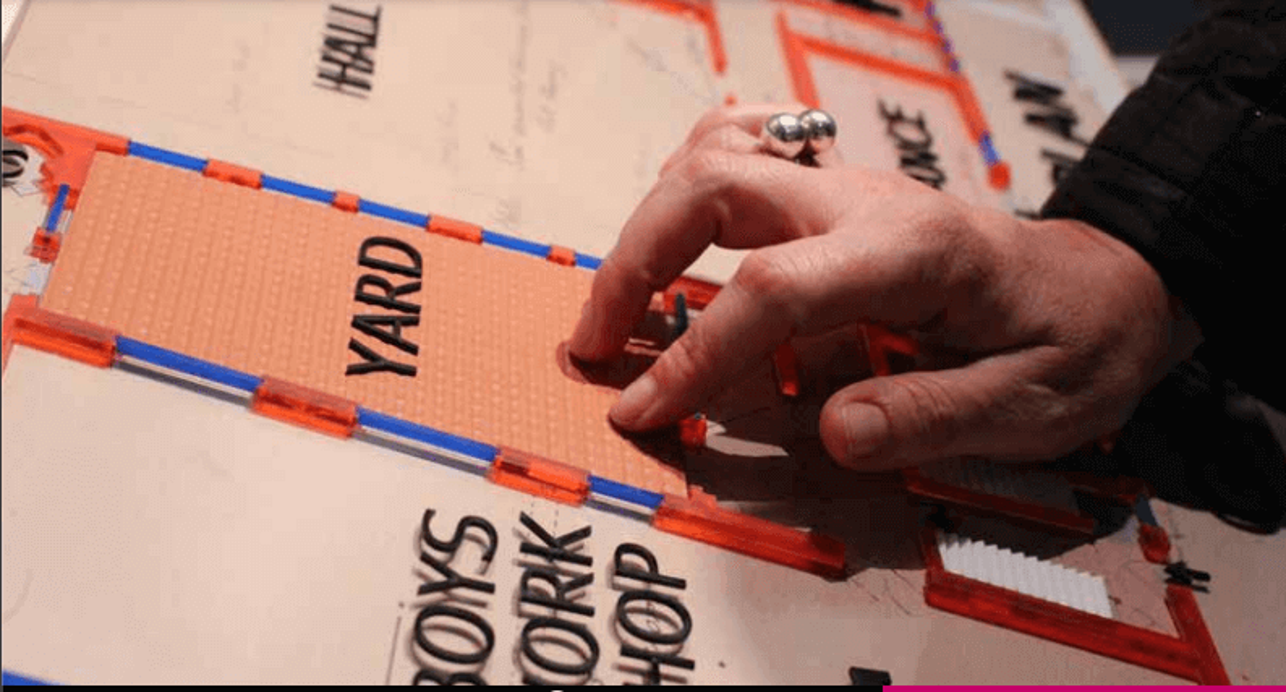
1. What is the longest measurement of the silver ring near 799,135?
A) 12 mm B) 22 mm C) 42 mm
B)
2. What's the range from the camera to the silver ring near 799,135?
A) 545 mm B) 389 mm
A)
